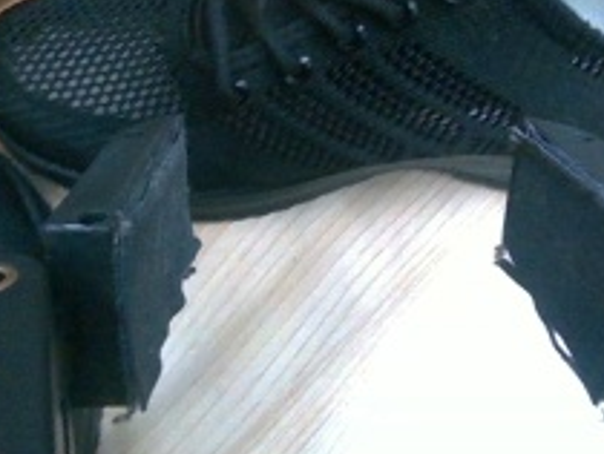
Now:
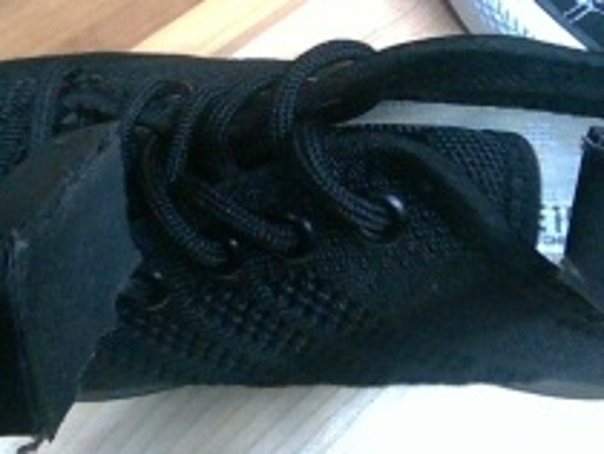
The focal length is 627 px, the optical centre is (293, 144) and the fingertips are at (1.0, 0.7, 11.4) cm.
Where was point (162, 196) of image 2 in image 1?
out of view
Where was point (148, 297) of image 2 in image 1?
[293, 83]
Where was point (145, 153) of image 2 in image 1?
out of view
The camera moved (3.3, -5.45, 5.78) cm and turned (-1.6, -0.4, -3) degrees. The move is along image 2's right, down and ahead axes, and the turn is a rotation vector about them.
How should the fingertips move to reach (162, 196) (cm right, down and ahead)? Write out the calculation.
Same point in image 1: out of view, so can't triangulate
Depth by eye ≈ 11.9 cm
Right of the camera = (x - centre x) * depth / focal length = (162 - 293) * 11.9 / 627 = -2.5 cm
Down from the camera = (y - centre y) * depth / focal length = (196 - 144) * 11.9 / 627 = 1.0 cm
From the fingertips = (right, down, depth) - fingertips = (-2.5, 1.0, 11.9) - (1.0, 0.7, 11.4) = (-3.5, 0.3, 0.5) cm
Between the fingers? maybe
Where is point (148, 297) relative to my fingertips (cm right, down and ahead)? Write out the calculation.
Same point in image 1: (293, 83)
Lens distortion: small
Corrected for the turn = (293, 83) rotated by (1.6, 0.4, 3) degrees = (301, 65)
Disparity in y = 65 - 297 = -232 px
Pixels from centre = 65 - 144 = -79 px
Depth = (focal length * move down - pixels from centre * move ahead) / disparity = (627 * (-5.45) - (-79) * 5.78) / (-232) = (-3417.15 - (-456.62)) / (-232) = -2960.53 / (-232) = 12.8 cm
Right of the camera = (x - centre x) * depth / focal length = (148 - 293) * 12.8 / 627 = -3.0 cm
Down from the camera = (y - centre y) * depth / focal length = (297 - 144) * 12.8 / 627 = 3.1 cm
From the fingertips = (right, down, depth) - fingertips = (-3.0, 3.1, 12.8) - (1.0, 0.7, 11.4) = (-4.0, 2.4, 1.4) cm
Between the fingers? no
